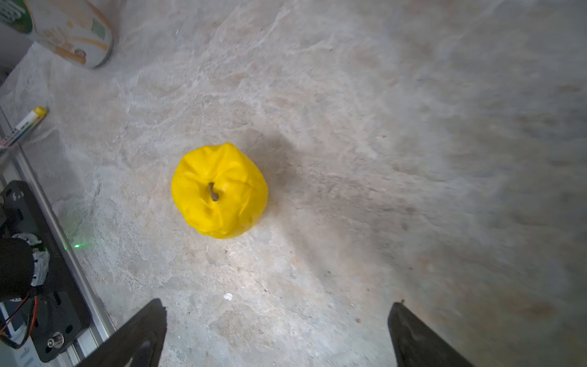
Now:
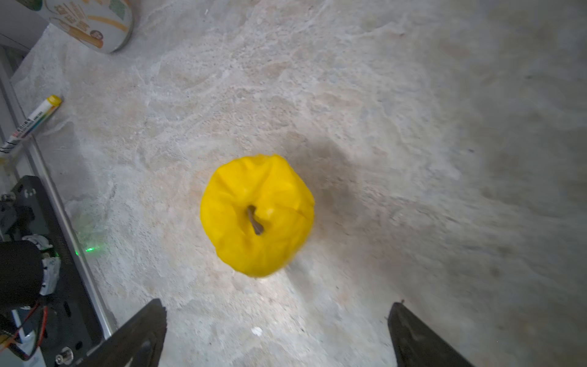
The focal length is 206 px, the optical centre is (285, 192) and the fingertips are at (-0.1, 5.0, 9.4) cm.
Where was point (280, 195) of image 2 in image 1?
[231, 171]
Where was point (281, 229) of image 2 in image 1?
[232, 196]
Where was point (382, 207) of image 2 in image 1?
[322, 184]
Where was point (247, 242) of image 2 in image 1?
[208, 208]
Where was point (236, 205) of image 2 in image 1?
[199, 182]
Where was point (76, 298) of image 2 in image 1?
[65, 287]
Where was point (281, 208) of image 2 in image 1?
[232, 181]
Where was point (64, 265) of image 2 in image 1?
[52, 258]
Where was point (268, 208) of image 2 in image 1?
[224, 183]
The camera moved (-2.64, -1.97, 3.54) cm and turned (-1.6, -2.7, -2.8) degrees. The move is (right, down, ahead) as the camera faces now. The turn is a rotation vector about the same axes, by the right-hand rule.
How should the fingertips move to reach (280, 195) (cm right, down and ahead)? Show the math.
Match in image 1: (231, 171)
Lens distortion: small
Corrected for the turn = (231, 171) rotated by (1.6, 2.7, 2.8) degrees = (242, 163)
Disparity in x = 242 − 280 = -38 px
Pixels from centre = 242 − 285 = -43 px
Depth = (focal length × move right − pixels from centre × move ahead) / disparity = (206 × (-2.64) − (-43) × 3.54) / (-38) = (-543.84 − (-152.22)) / (-38) = -391.62 / (-38) = 10.3 cm
Right of the camera = (x − centre x) × depth / focal length = (280 − 285) × 10.3 / 206 = -0.2 cm
Down from the camera = (y − centre y) × depth / focal length = (195 − 192) × 10.3 / 206 = 0.2 cm
Offset = (right, down, depth) − fingertips = (-0.2, 0.2, 10.3) − (-0.1, 5.0, 9.4) = (-0.1, -4.8, 0.9) cm
Is that point where the fingertips would close? no
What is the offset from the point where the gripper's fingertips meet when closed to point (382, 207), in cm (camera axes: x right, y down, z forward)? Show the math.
Match in image 1: (322, 184)
Lens distortion: small
Corrected for the turn = (322, 184) rotated by (1.6, 2.7, 2.8) degrees = (333, 180)
Disparity in x = 333 − 382 = -49 px
Pixels from centre = 333 − 285 = 48 px
Depth = (focal length × move right − pixels from centre × move ahead) / disparity = (206 × (-2.64) − 48 × 3.54) / (-49) = (-543.84 − 169.92) / (-49) = -713.76 / (-49) = 14.6 cm
Right of the camera ≈ 6.9 cm
Down from the camera ≈ 0.9 cm
Offset = (right, down, depth) − fingertips = (6.9, 0.9, 14.6) − (-0.1, 5.0, 9.4) = (7.0, -4.1, 5.2) cm
Is that point where the fingertips would close? no
